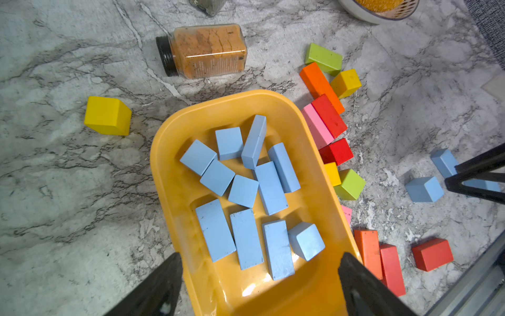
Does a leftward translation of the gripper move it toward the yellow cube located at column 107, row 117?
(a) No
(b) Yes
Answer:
b
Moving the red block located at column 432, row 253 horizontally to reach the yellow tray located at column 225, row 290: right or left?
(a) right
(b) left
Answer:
b
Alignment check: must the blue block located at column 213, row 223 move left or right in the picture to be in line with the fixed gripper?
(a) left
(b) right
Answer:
b
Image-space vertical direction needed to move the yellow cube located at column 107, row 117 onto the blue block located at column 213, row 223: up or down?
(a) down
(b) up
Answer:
a
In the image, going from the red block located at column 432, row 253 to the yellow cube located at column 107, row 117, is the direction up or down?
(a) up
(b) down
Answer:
a
